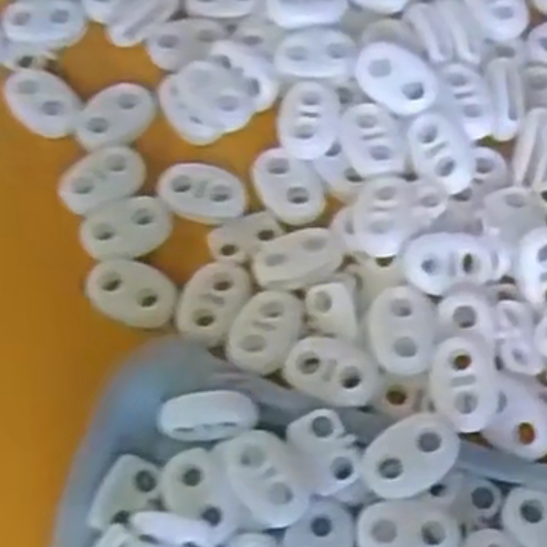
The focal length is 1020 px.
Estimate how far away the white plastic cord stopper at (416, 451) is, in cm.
22.6
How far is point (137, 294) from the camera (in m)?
0.248
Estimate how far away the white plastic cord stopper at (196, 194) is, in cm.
25.9
